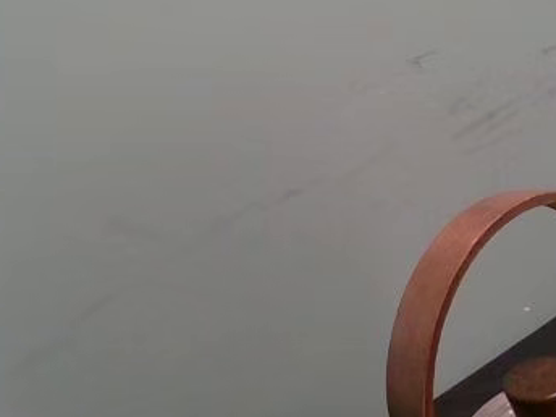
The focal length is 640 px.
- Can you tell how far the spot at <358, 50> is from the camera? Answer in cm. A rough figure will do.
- 39cm
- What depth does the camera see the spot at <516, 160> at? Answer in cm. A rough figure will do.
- 43cm
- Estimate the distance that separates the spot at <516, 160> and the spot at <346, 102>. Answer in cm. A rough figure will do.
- 13cm
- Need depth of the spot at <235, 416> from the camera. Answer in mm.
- 415mm
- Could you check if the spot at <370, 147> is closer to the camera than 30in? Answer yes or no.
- yes
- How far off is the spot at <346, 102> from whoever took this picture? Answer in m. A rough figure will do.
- 0.40m
